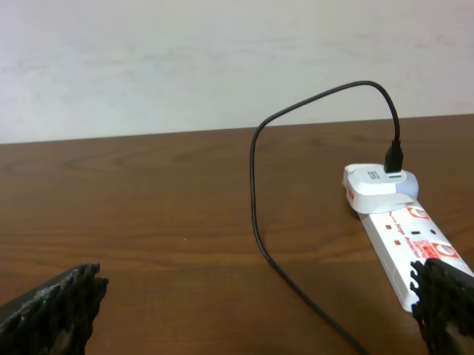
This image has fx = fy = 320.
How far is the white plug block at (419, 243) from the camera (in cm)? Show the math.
Physical size ≈ 6.1 cm
Edges: (382, 264), (441, 232)
Size in the image = √((441 - 382)² + (264 - 232)²) = 67 px
Distance = focal length · physical size / size in the image = 320 · 6.1 / 67 = 29.1 cm
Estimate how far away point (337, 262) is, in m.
0.31
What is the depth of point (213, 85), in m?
0.58
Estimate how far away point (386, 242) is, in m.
0.30
